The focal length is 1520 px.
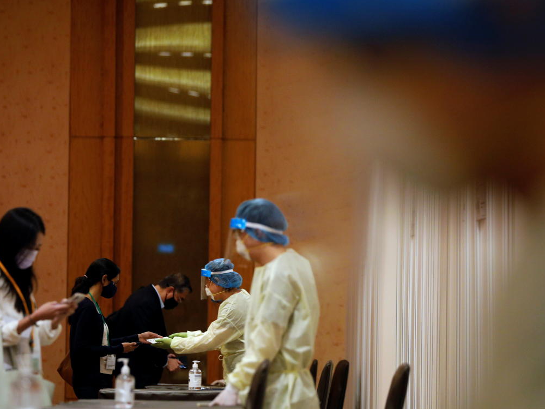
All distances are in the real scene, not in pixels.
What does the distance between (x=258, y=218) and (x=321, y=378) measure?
245 cm

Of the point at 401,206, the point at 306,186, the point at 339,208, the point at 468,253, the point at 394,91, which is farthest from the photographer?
the point at 306,186

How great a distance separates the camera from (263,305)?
15.5 ft

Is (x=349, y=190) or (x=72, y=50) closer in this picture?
(x=349, y=190)

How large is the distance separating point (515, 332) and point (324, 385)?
5486 millimetres

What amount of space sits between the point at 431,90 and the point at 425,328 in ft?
9.07

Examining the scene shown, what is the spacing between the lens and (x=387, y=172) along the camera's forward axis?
12.0ft

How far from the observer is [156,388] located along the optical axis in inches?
302

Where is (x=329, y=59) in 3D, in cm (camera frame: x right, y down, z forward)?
(11, -27, 286)

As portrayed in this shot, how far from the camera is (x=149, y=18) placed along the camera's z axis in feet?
39.8

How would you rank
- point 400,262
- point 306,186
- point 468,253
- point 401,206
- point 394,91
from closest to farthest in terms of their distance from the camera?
point 394,91, point 468,253, point 401,206, point 400,262, point 306,186

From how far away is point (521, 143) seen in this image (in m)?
1.78

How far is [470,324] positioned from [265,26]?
7.95 m

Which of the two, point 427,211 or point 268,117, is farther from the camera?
point 268,117

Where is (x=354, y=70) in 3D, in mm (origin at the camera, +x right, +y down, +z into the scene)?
(143, -234, 2643)

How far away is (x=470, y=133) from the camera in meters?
1.97

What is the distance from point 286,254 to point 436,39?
2.77 meters

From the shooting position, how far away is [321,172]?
10117 millimetres

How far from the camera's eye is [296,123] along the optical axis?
11.6 m

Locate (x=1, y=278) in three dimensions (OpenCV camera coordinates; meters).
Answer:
(-0.80, 0.22, 4.46)

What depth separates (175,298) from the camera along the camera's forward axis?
9282 millimetres

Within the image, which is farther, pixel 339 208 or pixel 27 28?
pixel 27 28

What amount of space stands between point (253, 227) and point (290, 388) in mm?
613
